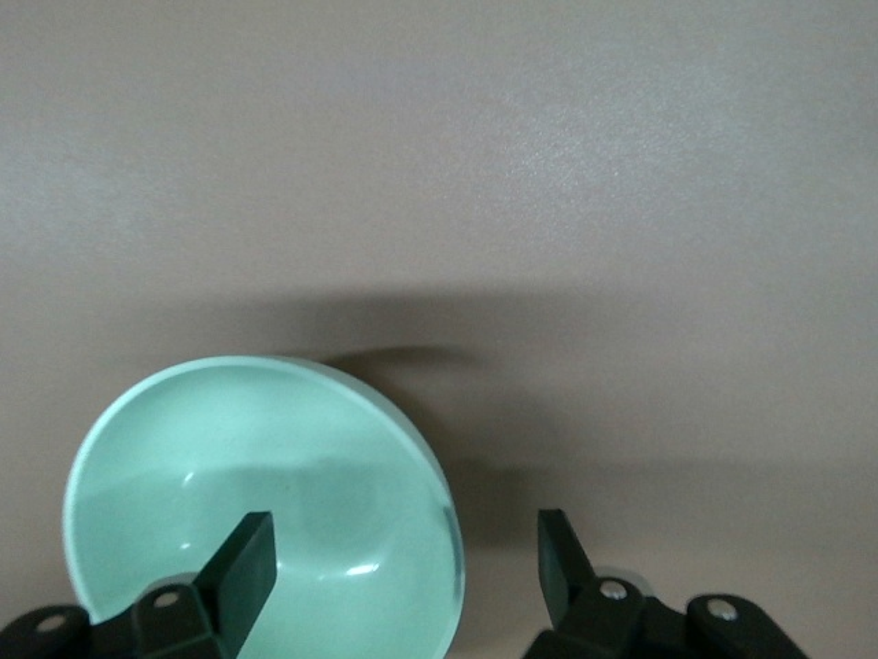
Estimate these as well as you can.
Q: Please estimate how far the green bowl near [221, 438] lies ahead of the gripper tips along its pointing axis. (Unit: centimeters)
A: 5.2
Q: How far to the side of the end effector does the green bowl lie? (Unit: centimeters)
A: left: 7.8
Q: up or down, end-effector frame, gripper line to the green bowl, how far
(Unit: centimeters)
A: up: 1.1
